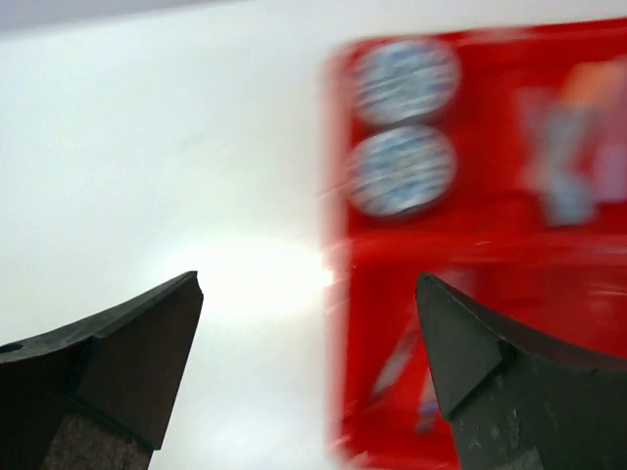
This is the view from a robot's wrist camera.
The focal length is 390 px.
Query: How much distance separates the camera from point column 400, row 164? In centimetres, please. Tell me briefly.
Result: Seen from the camera, point column 400, row 164 lies at a depth of 27.0 centimetres.
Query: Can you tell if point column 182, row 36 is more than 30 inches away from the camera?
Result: No.
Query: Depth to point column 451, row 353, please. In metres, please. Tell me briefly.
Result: Looking through the camera, point column 451, row 353 is about 0.108 metres away.
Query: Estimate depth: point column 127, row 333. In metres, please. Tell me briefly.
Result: The camera sees point column 127, row 333 at a depth of 0.094 metres.
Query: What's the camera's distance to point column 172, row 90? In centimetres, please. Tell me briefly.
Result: The range from the camera to point column 172, row 90 is 39.3 centimetres.
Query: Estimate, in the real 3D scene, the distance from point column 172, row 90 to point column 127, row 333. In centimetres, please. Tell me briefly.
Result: The estimated distance from point column 127, row 333 to point column 172, row 90 is 36.0 centimetres.
